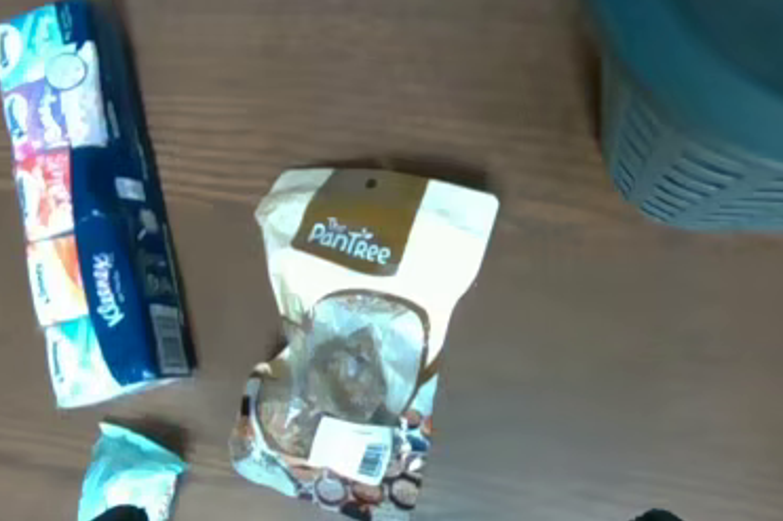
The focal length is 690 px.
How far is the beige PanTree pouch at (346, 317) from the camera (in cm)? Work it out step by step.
Real size ≈ 20.8 cm
Opposite edges: (298, 495), (387, 172)
Apparent size = √((387 − 298)² + (495 − 172)²) = 335 px
Depth = focal length × real size / apparent size = 690 × 20.8 / 335 = 42.8 cm
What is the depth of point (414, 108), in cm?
46.6
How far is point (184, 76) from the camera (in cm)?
49.5
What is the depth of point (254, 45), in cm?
49.0
